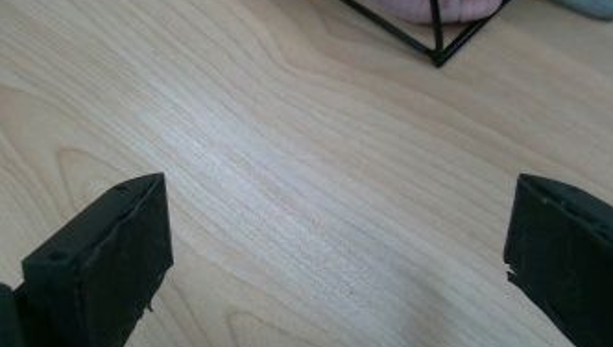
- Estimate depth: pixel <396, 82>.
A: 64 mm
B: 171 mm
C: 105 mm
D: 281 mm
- B
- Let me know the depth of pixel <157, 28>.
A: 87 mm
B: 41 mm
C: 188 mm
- C
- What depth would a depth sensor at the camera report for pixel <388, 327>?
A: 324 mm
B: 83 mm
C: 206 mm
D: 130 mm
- D
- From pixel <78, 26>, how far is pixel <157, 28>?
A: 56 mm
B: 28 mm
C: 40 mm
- C
